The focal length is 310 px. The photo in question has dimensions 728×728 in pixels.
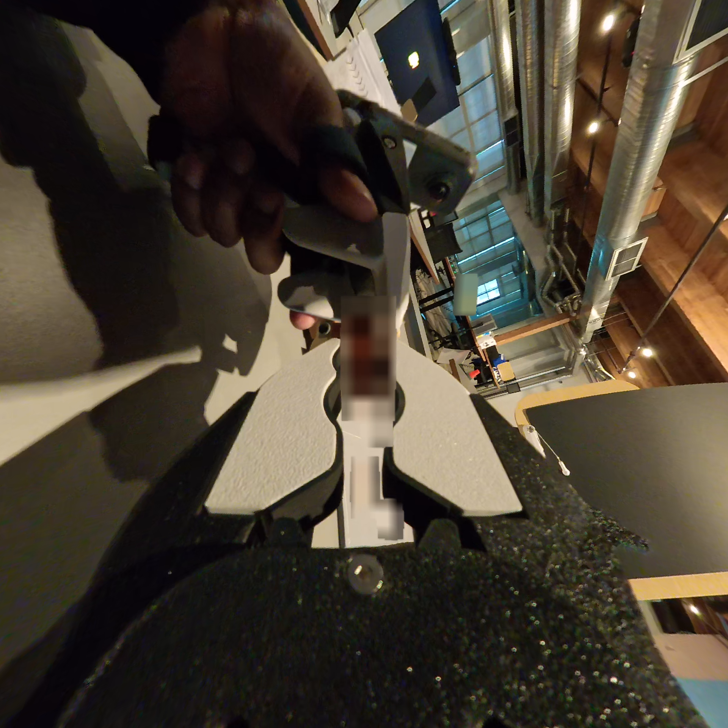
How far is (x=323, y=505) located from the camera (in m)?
0.072

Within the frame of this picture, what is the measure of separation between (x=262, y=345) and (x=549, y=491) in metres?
0.202

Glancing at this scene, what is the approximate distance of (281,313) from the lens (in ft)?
0.864

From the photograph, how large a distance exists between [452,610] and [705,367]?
602.2 cm

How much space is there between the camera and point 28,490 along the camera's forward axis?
102 millimetres

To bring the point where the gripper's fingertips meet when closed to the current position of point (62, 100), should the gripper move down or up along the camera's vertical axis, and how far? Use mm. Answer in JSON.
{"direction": "up", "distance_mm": 125}

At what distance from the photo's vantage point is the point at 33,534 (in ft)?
0.326

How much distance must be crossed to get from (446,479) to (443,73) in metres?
6.590

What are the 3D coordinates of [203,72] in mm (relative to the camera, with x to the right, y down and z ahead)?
(-76, -137, 144)

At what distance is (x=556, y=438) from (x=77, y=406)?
0.668m

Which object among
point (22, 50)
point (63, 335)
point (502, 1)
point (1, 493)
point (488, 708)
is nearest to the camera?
point (488, 708)

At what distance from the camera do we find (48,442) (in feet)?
0.359

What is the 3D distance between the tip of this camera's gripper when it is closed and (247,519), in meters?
0.095

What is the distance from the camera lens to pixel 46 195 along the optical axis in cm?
13.5

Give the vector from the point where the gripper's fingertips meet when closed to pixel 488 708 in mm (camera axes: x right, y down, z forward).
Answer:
(15, 52, -106)

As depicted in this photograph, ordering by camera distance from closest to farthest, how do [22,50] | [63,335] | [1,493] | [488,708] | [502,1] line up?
[488,708] → [1,493] → [63,335] → [22,50] → [502,1]

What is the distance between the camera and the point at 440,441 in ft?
0.259

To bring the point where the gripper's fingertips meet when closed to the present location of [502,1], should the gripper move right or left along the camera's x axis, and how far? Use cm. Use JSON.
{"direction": "right", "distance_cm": 213.7}

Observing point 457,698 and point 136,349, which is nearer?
point 457,698

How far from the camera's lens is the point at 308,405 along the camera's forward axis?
0.090 metres

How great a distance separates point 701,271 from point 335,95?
5537 millimetres

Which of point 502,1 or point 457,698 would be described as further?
point 502,1

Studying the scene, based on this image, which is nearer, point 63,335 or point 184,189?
point 63,335

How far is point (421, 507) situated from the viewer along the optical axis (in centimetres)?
6.8

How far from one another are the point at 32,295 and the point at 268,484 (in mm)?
131

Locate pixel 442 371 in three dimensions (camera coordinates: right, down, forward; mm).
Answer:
(27, 3, 106)

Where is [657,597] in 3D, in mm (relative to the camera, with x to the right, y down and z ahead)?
(423, 337, 440)
